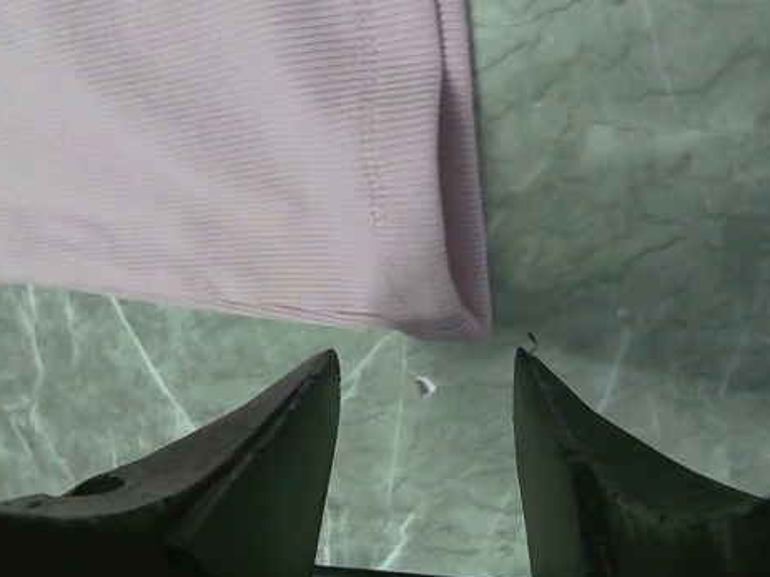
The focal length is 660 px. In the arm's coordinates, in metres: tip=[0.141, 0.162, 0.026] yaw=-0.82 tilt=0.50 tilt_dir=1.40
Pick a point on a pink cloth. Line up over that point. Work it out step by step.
Pink cloth: pixel (195, 100)
Where the gripper would land: (450, 331)
Offset right in the picture ≈ -0.065 m
Offset up in the picture ≈ 0.054 m
Picture right, in the arm's axes = (cos(yaw), sin(yaw)) = (cos(-0.82), sin(-0.82)) = (0.682, -0.731)
Picture up, in the arm's axes = (-sin(yaw), cos(yaw)) = (0.731, 0.682)
Move = offset right · picture right + offset up · picture up = -0.065 · (0.682, -0.731) + 0.054 · (0.731, 0.682) = (-0.005, 0.084) m
New position = tip + move = (0.141, 0.162) + (-0.005, 0.084) = (0.136, 0.246) m
Length of the move = √((-0.005)² + 0.084²) = 0.084 m
Lined up to begin with (within 0.02 m)? 0.084 ≥ 0.02, so no
